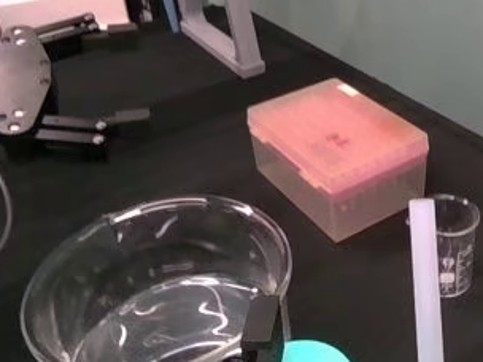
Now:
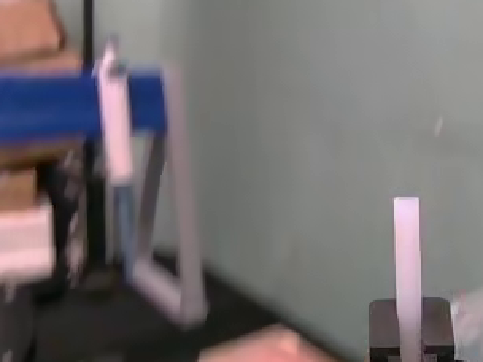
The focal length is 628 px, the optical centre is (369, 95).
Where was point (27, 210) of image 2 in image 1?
out of view
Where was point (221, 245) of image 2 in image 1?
[287, 4]
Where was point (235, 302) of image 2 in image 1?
[294, 54]
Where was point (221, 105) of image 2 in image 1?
out of view
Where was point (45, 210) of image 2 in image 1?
out of view
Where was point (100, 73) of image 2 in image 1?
out of view
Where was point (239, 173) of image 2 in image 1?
out of view
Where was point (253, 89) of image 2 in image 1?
out of view
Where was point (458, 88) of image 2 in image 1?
out of view
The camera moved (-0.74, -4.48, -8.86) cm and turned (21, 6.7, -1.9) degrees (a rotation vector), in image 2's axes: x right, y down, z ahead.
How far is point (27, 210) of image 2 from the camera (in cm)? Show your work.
Match in image 1: out of view, so can't triangulate
Depth ≈ 165.3 cm
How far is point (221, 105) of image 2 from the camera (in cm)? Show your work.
Match in image 1: out of view, so can't triangulate
Depth ≈ 132.2 cm
